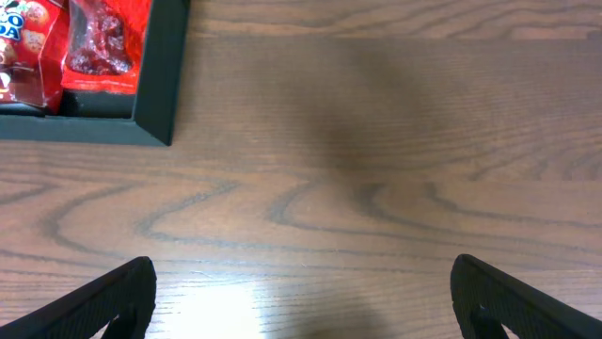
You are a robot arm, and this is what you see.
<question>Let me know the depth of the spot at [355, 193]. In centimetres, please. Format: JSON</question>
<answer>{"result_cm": 33.2}</answer>
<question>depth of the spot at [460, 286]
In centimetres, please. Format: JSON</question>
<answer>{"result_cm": 8.9}</answer>
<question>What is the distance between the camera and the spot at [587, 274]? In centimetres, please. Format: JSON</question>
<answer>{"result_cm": 32.3}</answer>
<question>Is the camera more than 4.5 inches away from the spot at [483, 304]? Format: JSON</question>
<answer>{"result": false}</answer>
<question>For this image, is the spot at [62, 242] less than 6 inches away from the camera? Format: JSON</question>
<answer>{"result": false}</answer>
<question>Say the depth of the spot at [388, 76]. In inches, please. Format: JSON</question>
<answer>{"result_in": 14.3}</answer>
